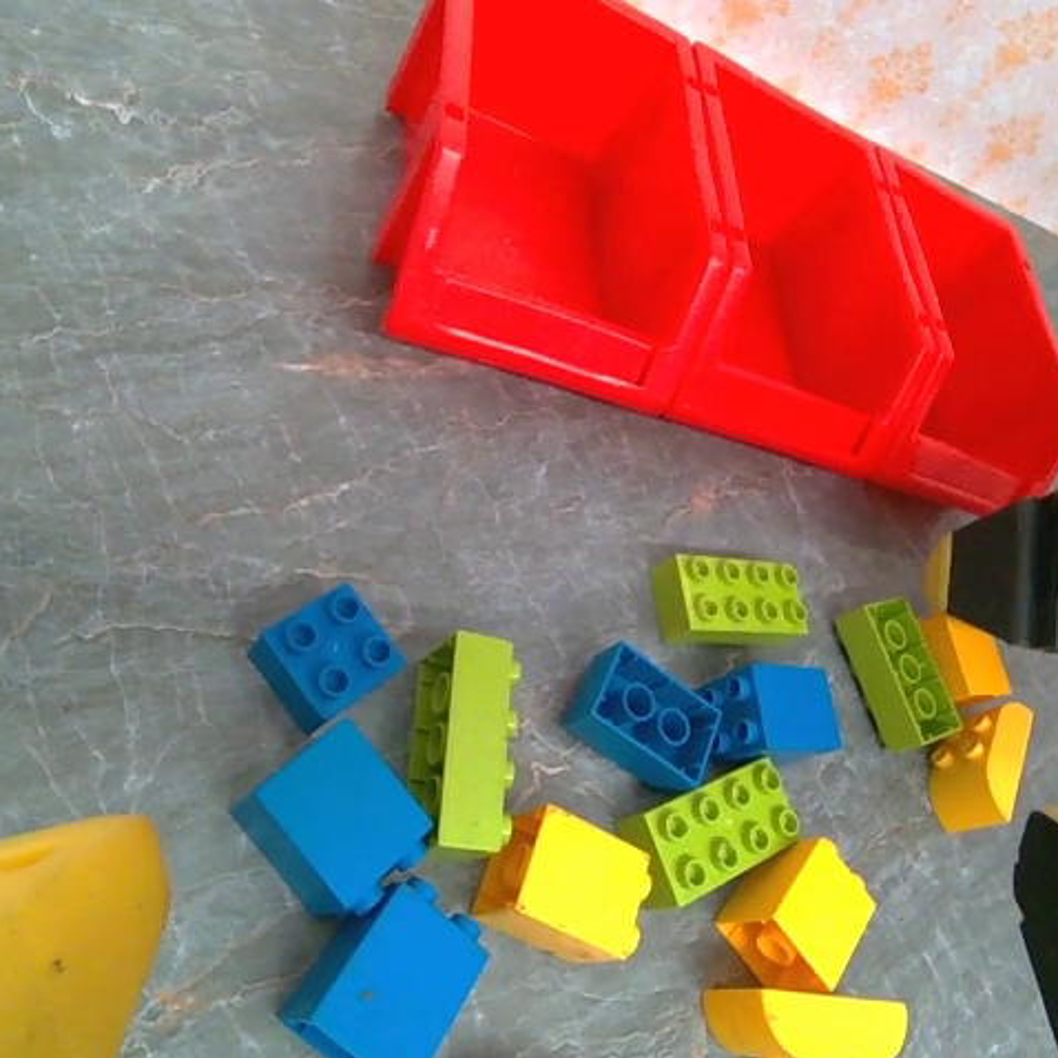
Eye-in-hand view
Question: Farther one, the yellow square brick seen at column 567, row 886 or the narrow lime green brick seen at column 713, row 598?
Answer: the narrow lime green brick

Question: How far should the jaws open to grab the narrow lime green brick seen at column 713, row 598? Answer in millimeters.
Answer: approx. 35 mm

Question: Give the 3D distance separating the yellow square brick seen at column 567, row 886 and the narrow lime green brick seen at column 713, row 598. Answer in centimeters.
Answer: approx. 13.0 cm

